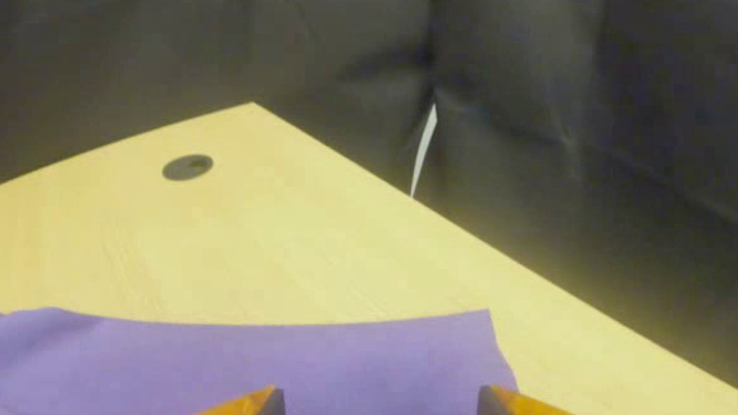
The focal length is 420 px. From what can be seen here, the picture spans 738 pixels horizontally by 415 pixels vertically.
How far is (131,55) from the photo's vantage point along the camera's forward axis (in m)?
0.440

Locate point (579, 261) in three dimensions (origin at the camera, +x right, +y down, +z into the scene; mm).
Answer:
(304, 84, 551)

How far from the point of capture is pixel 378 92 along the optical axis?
675mm

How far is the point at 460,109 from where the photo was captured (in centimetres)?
62.7

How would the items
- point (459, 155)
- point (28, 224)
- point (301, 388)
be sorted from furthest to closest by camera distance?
point (459, 155)
point (28, 224)
point (301, 388)

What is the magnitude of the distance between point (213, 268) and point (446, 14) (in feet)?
1.735

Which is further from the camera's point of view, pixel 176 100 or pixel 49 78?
pixel 176 100

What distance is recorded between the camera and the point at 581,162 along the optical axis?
506 millimetres

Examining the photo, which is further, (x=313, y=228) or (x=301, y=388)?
(x=313, y=228)

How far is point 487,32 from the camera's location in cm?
53.4

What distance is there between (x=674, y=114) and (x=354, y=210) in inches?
15.12

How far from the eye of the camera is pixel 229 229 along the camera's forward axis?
33.4cm

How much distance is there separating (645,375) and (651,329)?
0.359m

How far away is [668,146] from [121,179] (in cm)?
61.6

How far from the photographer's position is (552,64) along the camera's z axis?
484 mm

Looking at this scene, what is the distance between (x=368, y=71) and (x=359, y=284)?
0.472 metres

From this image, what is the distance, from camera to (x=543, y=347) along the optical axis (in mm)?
230

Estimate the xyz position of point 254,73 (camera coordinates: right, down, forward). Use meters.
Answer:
(-0.163, -0.220, 0.565)

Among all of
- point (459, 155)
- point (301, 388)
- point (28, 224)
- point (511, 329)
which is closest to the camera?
point (301, 388)

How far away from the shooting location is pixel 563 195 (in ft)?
1.783

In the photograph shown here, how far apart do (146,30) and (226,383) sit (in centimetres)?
47.9

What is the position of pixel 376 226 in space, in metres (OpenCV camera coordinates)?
(0.006, 0.017, 0.345)
